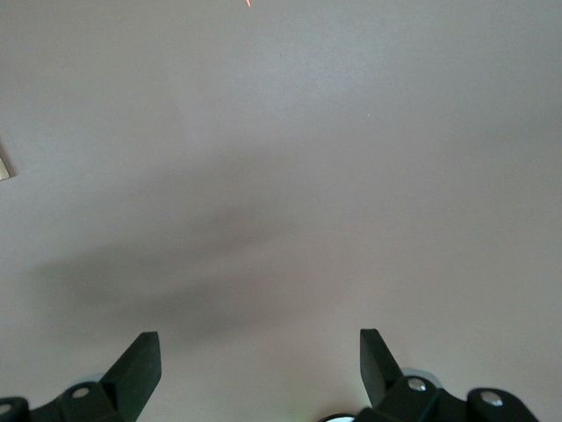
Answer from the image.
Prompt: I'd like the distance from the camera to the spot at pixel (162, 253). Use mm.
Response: 556 millimeters

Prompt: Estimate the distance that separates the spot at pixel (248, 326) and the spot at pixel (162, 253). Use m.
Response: 0.198 meters

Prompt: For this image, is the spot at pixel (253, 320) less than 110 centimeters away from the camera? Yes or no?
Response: Yes

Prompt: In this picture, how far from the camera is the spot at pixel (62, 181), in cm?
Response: 51.4 centimeters

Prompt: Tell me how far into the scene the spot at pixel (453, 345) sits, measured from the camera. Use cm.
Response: 63.6 centimeters

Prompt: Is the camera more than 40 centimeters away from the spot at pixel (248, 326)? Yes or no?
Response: Yes

